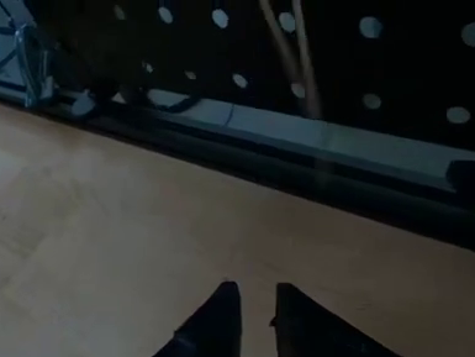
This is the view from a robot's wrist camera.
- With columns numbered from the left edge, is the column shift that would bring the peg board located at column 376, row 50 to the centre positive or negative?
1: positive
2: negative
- 2
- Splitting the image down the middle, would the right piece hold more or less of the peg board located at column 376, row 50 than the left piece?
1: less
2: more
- 2
